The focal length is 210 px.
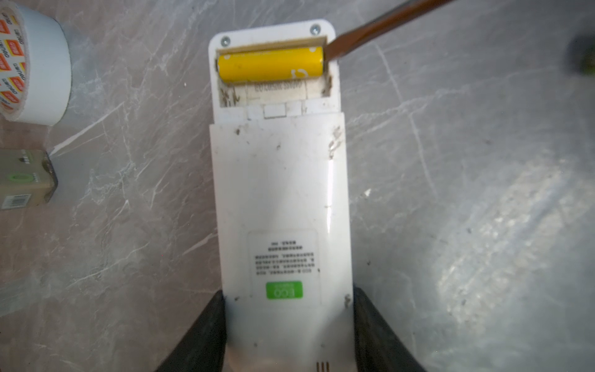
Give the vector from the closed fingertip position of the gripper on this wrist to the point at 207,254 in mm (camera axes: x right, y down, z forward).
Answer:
(-52, -8, 39)

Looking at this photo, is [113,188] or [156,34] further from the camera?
[113,188]

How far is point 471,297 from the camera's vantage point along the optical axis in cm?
7.9

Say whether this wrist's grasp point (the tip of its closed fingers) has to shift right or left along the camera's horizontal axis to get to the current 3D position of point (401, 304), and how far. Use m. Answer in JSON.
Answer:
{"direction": "right", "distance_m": 0.048}

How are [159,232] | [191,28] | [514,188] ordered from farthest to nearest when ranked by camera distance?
1. [159,232]
2. [191,28]
3. [514,188]

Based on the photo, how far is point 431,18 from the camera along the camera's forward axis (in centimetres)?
7.7

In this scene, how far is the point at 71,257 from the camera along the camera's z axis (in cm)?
20.8

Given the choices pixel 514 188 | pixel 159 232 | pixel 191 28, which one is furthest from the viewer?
pixel 159 232

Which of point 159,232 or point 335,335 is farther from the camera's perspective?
point 159,232

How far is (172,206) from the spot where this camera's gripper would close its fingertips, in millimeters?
100

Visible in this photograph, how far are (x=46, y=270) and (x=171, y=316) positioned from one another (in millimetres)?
205

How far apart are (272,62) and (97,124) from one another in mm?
177

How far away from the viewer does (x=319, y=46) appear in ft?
0.28

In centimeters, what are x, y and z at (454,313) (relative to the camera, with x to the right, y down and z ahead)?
(6.5, 4.8, 8.1)

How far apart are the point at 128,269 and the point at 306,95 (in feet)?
0.62

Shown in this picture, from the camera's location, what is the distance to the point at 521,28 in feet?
0.22

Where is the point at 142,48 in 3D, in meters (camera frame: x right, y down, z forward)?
(-0.102, -0.086, 0.143)

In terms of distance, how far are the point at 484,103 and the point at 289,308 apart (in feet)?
0.33

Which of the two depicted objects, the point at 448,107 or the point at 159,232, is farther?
the point at 159,232

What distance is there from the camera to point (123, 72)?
154mm

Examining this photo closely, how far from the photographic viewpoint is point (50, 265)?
23.1 centimetres

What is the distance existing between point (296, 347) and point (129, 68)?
7.66 inches

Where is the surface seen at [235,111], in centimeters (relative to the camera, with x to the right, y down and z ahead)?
(-2.2, -2.7, 8.5)

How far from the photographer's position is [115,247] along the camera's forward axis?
0.17m

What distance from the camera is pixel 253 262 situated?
85 mm

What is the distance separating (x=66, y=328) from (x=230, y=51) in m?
0.33

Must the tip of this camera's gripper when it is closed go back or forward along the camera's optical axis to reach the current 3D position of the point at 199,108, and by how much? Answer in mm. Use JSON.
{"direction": "forward", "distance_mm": 33}
